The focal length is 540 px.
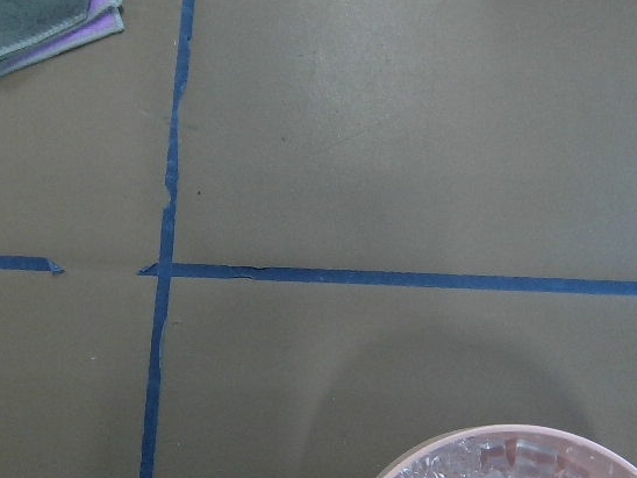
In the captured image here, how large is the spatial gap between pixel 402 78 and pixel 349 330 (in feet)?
0.638

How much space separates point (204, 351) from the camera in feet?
1.243

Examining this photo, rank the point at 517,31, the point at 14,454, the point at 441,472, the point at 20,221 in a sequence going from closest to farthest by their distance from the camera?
the point at 441,472 → the point at 14,454 → the point at 20,221 → the point at 517,31

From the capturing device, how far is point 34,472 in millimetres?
364

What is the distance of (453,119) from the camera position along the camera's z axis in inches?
16.08

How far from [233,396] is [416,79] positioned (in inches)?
10.64

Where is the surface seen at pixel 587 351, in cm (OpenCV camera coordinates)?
(18.9, 7.9, 38.3)

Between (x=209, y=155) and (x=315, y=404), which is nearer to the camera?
(x=315, y=404)

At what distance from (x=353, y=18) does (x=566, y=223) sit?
223mm

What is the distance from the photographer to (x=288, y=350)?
380 millimetres

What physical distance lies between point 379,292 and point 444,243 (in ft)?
0.195

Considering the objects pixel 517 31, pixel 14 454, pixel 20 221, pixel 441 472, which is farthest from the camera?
pixel 517 31

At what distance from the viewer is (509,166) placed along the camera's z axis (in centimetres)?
40.3

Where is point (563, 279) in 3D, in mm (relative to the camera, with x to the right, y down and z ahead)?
(175, 29, 391)

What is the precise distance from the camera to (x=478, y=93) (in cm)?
41.2

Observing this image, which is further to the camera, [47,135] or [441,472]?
[47,135]

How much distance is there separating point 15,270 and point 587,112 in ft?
1.442

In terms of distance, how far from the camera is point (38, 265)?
0.386 meters

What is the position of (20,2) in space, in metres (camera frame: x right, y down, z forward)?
(-0.230, -0.183, 0.409)

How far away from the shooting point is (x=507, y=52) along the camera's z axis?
0.417 m

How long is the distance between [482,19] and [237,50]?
0.191 meters

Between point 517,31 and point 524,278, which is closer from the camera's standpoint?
point 524,278

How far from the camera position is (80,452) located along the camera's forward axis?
14.43 inches
